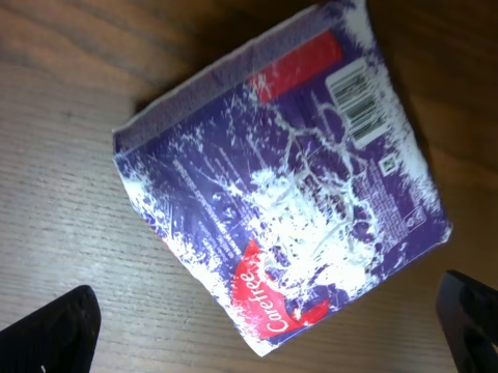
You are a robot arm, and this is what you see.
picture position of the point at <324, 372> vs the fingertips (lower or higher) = lower
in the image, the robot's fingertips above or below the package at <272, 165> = below
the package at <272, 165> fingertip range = 6 cm
